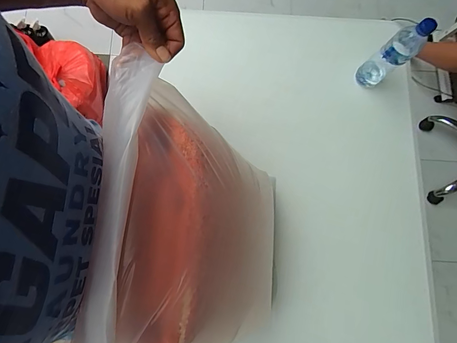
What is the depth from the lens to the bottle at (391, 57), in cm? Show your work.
Opposite edges: (359, 86), (433, 18)
Real size across the view ≈ 24.2 cm
Size in the image = √((433 − 359)² + (86 − 18)²) = 100 px
Focal length ≈ 300 px
Distance = focal length × real size / size in the image = 300 × 24.2 / 100 = 72.6 cm
